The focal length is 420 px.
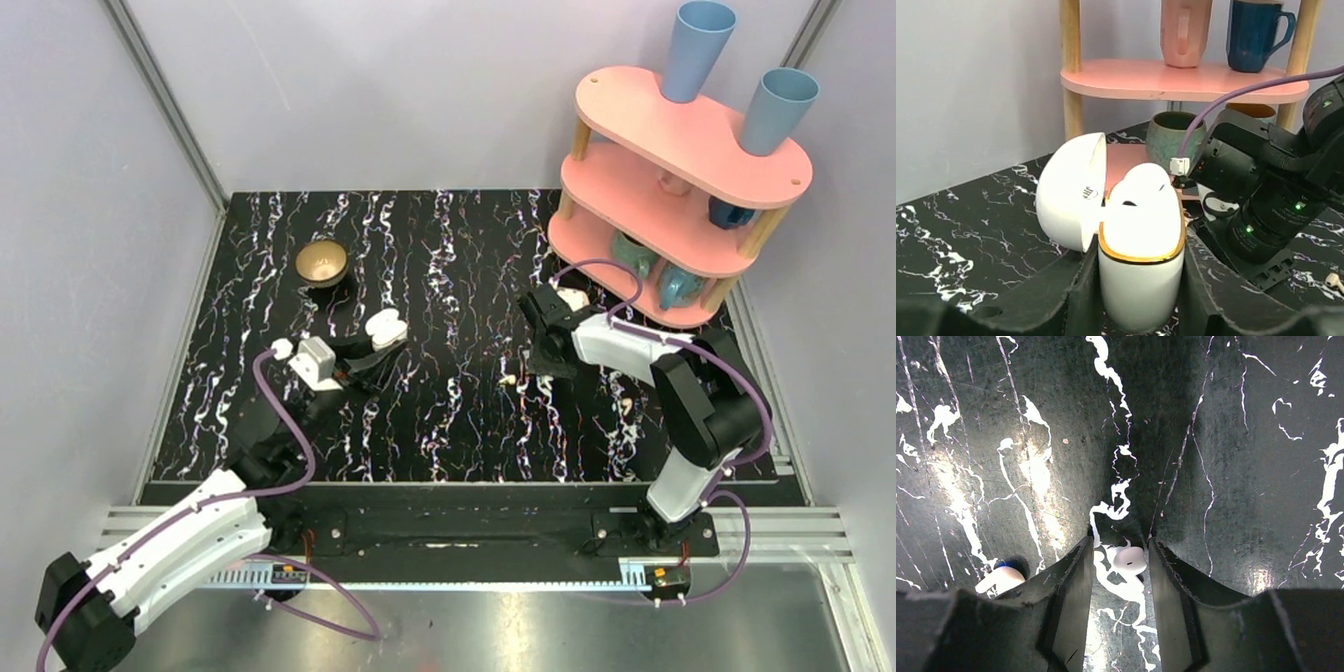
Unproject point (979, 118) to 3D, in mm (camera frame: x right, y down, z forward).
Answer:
(-235, -82, 719)

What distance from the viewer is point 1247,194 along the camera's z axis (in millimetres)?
352

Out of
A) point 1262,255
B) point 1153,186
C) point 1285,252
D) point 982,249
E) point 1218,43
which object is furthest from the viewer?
point 1218,43

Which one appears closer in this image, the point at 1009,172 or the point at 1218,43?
the point at 1009,172

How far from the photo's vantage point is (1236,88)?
62.4 cm

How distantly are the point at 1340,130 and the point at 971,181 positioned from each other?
0.616 m

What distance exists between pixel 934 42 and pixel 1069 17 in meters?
0.198

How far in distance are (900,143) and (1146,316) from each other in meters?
0.640

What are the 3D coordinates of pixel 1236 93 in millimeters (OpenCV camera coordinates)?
(126, -80, 444)

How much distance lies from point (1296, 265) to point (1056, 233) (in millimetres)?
525

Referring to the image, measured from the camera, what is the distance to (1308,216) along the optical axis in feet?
1.131

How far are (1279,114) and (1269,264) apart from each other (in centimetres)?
36.0

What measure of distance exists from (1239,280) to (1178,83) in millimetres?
570

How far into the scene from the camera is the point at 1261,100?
0.605 m

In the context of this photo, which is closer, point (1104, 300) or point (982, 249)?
point (1104, 300)

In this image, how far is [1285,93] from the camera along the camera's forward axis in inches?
24.02

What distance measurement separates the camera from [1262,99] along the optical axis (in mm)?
605

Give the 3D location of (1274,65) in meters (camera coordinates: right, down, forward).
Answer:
(0.299, -0.197, 0.797)

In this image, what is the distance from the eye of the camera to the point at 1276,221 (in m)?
0.357

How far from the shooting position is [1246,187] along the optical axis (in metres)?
0.348

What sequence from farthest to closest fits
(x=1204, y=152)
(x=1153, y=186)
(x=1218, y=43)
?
(x=1218, y=43), (x=1204, y=152), (x=1153, y=186)

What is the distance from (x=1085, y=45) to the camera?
0.809 m

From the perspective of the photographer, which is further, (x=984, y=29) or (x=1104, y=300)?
(x=984, y=29)
